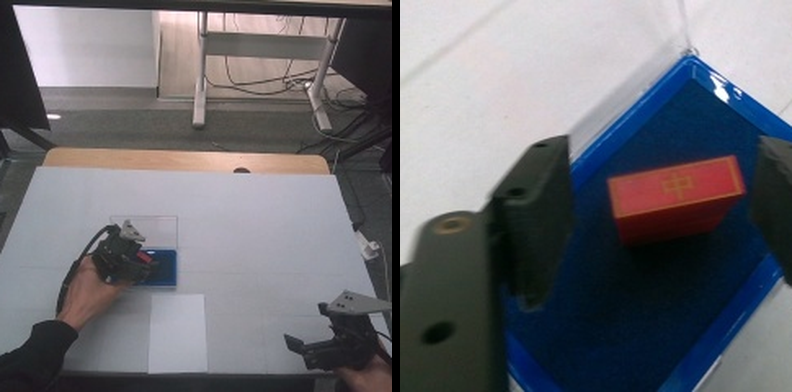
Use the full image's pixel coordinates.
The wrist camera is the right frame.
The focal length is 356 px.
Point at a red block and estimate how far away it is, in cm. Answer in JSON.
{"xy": [676, 196], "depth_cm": 8.9}
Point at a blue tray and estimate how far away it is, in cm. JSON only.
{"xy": [652, 327], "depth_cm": 11.6}
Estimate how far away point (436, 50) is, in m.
0.170
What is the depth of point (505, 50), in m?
0.170
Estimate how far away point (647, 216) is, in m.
0.092
